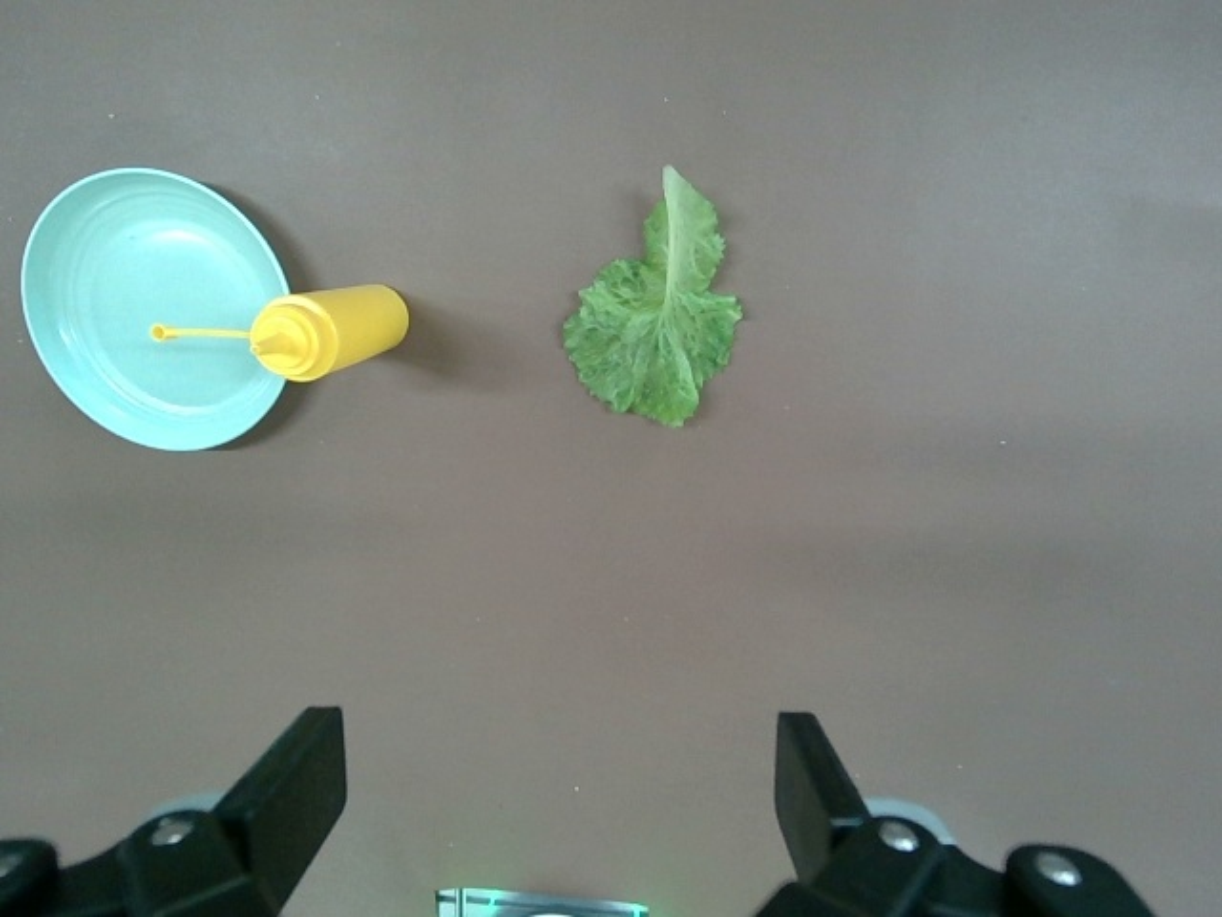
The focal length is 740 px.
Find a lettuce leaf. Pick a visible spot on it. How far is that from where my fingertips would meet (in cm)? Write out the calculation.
Where the fingertips would meet: pixel (567, 731), depth ≈ 16.4 cm
Lettuce leaf: pixel (657, 316), depth ≈ 51.6 cm
Forward = object depth − fingertip depth = 51.6 − 16.4 = 35.2 cm
Right of the fingertips ≈ 4.0 cm
Down from the fingertips ≈ -16.2 cm
Straight-line distance = √(forward² + right² + down²) = √(35.2² + 4.0² + (-16.2)²) = 39.0 cm
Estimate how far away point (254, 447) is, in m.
0.574
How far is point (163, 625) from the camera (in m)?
0.621
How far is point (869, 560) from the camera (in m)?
0.574
